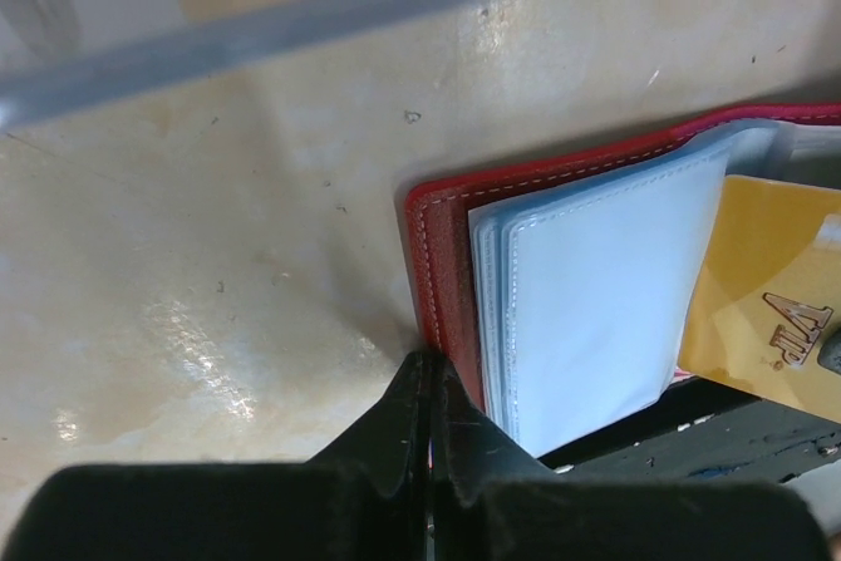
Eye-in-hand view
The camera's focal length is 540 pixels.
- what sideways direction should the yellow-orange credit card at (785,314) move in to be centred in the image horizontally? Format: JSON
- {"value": "left"}
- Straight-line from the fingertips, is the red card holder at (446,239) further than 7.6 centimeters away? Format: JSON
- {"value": false}
